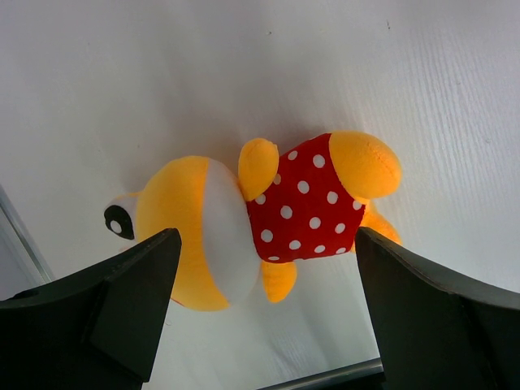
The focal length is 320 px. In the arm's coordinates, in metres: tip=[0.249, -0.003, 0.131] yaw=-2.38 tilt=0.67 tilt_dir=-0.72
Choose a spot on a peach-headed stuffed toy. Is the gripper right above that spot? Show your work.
Peach-headed stuffed toy: at (295, 206)
Spot straight below the gripper: (273, 209)
Offset right in the image: about 0.013 m
Offset up in the image: about 0.002 m
Image right, in the arm's axes = (cos(yaw), sin(yaw)) = (cos(-2.38), sin(-2.38)) = (-0.724, -0.690)
Image up, in the arm's axes = (-sin(yaw), cos(yaw)) = (0.690, -0.724)
Move = offset right * image right + offset up * image up = 0.013 * (-0.724, -0.690) + 0.002 * (0.690, -0.724) = (-0.008, -0.010) m
New position = tip + move = (0.249, -0.003) + (-0.008, -0.010) = (0.241, -0.013) m
Distance to move = sqrt((-0.008)^2 + (-0.010)^2) = 0.013 m
Lined up (within 0.02 m)? 0.013 < 0.02, so yes
